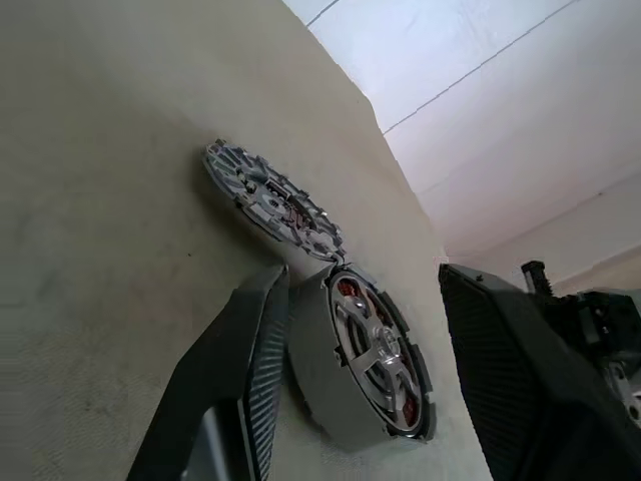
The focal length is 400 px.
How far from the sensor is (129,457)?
10.0 cm

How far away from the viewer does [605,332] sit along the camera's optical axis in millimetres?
224

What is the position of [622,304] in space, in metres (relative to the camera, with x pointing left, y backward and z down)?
(-0.179, -0.231, 0.034)

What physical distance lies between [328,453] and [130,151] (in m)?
0.153

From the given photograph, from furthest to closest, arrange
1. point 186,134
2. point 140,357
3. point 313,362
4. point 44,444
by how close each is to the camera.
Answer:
1. point 186,134
2. point 313,362
3. point 140,357
4. point 44,444

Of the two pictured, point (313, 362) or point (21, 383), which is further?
point (313, 362)

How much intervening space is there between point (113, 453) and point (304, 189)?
8.91 inches

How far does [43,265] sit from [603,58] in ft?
4.095

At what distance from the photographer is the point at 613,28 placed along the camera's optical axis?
0.906 m

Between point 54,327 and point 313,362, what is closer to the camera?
point 54,327

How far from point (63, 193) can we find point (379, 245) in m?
0.296

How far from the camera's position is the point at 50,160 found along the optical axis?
0.127m

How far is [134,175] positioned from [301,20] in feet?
2.486

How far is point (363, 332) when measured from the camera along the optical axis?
183 millimetres

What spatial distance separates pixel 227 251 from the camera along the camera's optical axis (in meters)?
0.181

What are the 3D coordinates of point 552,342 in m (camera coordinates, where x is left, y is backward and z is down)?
(-0.039, -0.067, 0.016)

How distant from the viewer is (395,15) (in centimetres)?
83.3

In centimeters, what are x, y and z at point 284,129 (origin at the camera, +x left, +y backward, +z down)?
(3.3, -33.8, -10.1)

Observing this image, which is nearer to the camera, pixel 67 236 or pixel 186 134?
pixel 67 236

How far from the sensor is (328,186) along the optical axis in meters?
0.350

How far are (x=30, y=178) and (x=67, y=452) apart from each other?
0.080 m

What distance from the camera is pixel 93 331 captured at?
0.110 metres

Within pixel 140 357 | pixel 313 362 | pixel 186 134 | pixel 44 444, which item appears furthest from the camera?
pixel 186 134
